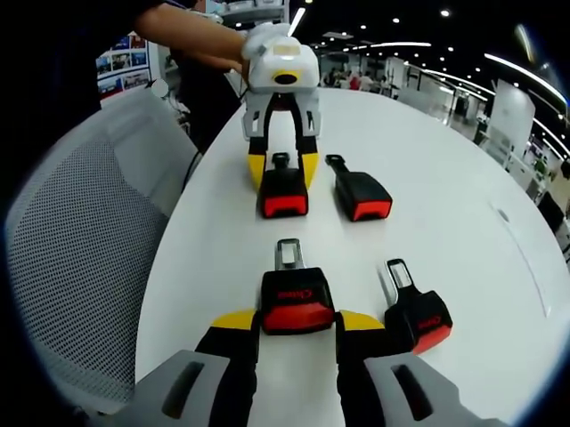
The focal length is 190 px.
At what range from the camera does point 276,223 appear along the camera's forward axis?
206mm

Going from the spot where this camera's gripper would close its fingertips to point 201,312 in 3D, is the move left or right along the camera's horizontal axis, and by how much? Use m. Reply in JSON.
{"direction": "left", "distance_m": 0.081}

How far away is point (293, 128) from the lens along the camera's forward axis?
42.7 centimetres

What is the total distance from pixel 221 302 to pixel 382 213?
188mm

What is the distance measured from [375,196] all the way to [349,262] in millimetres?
78

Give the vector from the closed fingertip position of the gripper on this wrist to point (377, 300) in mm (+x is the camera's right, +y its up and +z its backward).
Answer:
(71, -8, -16)

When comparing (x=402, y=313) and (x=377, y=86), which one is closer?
(x=402, y=313)

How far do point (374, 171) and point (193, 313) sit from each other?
31.4cm

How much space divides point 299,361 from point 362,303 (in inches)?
2.76

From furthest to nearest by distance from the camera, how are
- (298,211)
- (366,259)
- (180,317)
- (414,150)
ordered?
(414,150), (298,211), (366,259), (180,317)

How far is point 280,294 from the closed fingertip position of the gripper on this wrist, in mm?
21

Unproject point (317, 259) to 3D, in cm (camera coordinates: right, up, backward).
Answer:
(2.5, -3.7, -17.4)

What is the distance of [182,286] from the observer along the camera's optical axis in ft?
0.496

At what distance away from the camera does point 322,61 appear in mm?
4180

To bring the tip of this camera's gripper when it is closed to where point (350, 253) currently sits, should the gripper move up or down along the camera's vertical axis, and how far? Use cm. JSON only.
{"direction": "up", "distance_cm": 3.0}

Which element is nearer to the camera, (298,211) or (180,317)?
(180,317)

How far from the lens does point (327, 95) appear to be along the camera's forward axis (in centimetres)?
87.0

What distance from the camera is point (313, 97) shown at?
206 millimetres

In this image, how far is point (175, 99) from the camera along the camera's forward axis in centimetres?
95.8

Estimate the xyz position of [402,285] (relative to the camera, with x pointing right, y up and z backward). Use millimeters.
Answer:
(97, -57, -138)

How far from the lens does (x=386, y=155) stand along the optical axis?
330 millimetres

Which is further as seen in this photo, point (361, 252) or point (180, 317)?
point (361, 252)

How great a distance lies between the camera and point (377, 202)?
0.186 metres

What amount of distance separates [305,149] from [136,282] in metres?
0.265

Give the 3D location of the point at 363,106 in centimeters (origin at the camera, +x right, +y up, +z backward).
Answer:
(33.1, 51.9, -69.8)

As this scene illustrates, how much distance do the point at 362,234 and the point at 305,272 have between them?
9.4 centimetres

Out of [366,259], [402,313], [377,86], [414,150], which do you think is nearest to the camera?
[402,313]
